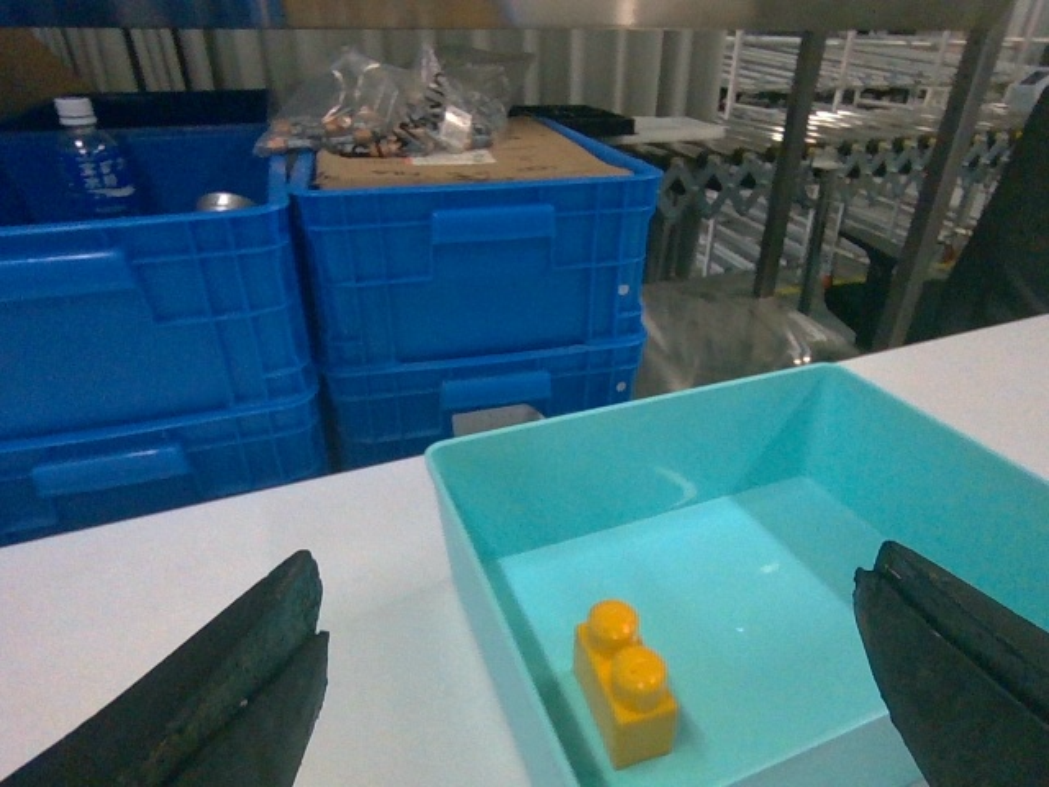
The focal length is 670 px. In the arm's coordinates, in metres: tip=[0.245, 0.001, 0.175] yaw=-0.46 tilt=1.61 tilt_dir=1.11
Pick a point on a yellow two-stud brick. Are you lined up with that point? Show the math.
Yellow two-stud brick: at (623, 686)
Going straight down, the gripper lands: below the picture
Gap right in the picture ≈ 0.029 m
Gap up in the picture ≈ 0.128 m
Picture right, in the arm's axes = (cos(yaw), sin(yaw)) = (cos(-0.46), sin(-0.46)) = (0.896, -0.444)
Picture up, in the arm's axes = (-sin(yaw), cos(yaw)) = (0.444, 0.896)
Move = gap right · picture right + gap up · picture up = 0.029 · (0.896, -0.444) + 0.128 · (0.444, 0.896) = (0.083, 0.102) m
Target = tip + move = (0.245, 0.001) + (0.083, 0.102) = (0.328, 0.103) m
Distance to move = √(0.083² + 0.102²) = 0.132 m
Lined up (within 0.02 m)? 0.132 ≥ 0.02, so no
